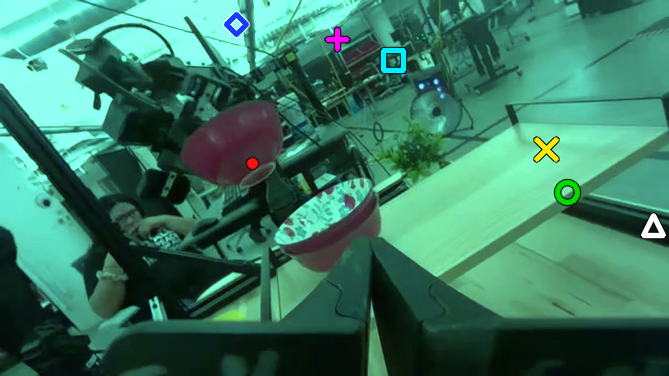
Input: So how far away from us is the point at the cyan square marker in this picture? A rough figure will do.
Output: 3796mm.
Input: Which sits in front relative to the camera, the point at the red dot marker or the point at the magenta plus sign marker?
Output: The point at the red dot marker.
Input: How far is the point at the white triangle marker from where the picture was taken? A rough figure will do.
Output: 388mm.
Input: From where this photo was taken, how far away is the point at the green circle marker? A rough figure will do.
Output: 296mm.
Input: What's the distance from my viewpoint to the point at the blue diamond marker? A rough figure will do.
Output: 3377mm.
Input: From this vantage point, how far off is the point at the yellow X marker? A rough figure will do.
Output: 379mm.
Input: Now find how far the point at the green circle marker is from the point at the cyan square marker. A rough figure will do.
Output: 3818mm.
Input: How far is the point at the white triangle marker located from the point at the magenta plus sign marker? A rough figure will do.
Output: 3781mm.
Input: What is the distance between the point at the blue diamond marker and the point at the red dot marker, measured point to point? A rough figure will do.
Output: 3503mm.
